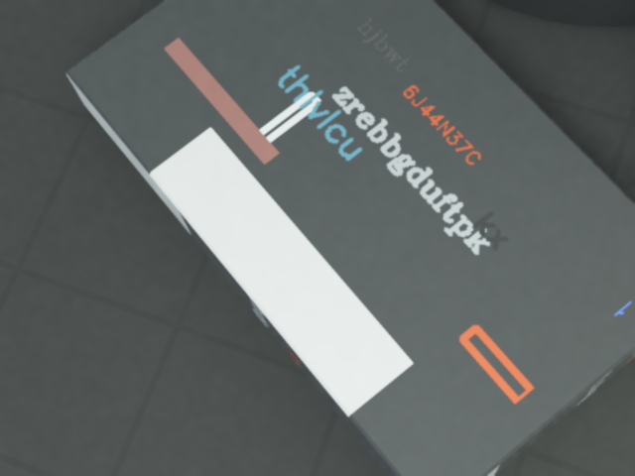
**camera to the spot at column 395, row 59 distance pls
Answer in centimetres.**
32.0 centimeters from the camera.

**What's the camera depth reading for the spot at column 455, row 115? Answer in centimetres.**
It's about 31.3 centimeters away.

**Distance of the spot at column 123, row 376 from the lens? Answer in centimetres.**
The depth is 32.0 centimeters.

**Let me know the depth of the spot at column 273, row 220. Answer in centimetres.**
30.7 centimeters from the camera.

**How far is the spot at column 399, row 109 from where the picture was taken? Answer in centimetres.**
Roughly 31.5 centimeters.

